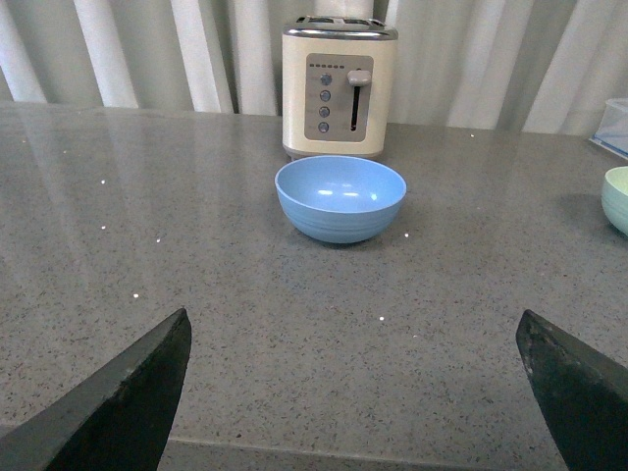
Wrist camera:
### How far away along the pointing direction is the blue bowl at pixel [340, 199] from the gripper fingertips?
Options: 36 cm | 73 cm
36 cm

